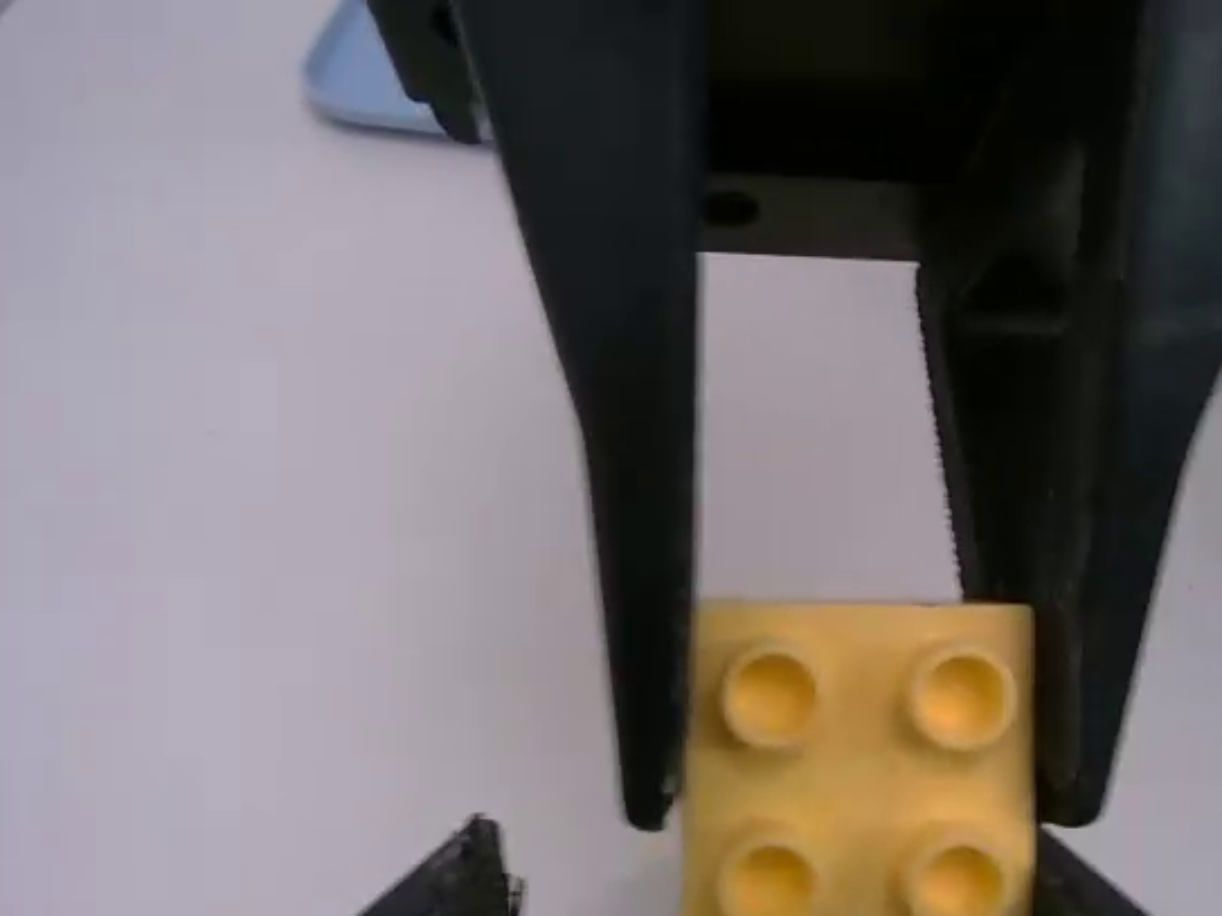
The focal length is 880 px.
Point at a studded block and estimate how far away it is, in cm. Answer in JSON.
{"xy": [856, 836], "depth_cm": 7.7}
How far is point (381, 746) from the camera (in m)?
0.283
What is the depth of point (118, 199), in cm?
39.8
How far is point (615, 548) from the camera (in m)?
0.070
